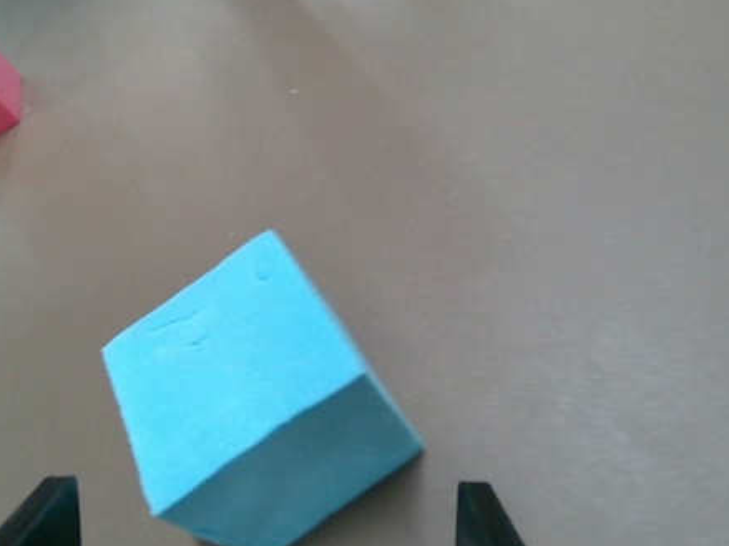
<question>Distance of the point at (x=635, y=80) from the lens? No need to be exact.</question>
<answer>0.26 meters or so.</answer>
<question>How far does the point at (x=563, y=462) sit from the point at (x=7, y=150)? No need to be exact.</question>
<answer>The distance is about 0.37 meters.</answer>
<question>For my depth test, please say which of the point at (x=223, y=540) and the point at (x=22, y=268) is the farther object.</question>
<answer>It would be the point at (x=22, y=268).</answer>
